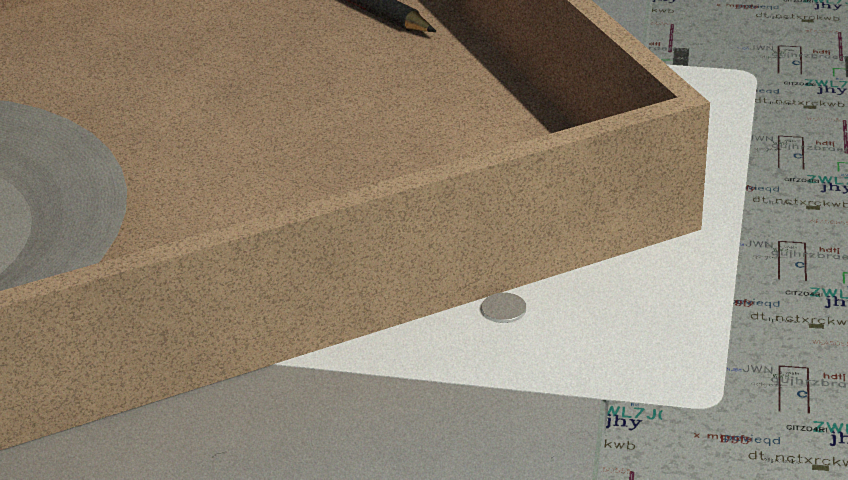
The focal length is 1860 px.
Measured in 3D, the distance from the coin at column 503, row 307 to the point at column 235, row 42 is 11.8 inches.
Ranking the coin at column 503, row 307 and the point at column 72, row 61 by depth, the farther comes out as the point at column 72, row 61.
The direct distance between the point at column 435, row 196 and the point at column 721, row 78 works out to 10.7 inches.
In camera coordinates, the point at column 427, row 71 has a depth of 42.0 inches.
From the point at column 841, row 409 to the point at column 427, row 71 it is 40.0 inches.
Seen from the camera, the point at column 235, row 42 lies at a depth of 43.3 inches.
